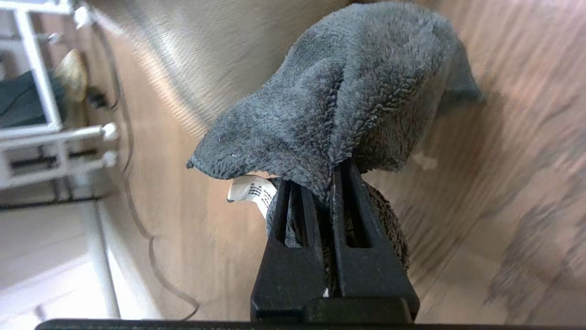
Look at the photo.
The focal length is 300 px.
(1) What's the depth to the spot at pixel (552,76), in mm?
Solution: Roughly 163 millimeters from the viewpoint.
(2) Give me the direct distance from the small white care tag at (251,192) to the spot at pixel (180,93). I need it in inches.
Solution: Around 5.7 inches, point to point.
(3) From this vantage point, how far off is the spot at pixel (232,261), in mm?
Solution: The depth is 534 millimeters.
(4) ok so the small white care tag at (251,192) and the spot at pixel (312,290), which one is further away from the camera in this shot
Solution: The small white care tag at (251,192), I'd say.
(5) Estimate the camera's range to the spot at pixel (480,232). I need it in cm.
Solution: Depth: 21.1 centimeters.
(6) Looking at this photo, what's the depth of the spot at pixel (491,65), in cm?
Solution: Depth: 18.3 centimeters.
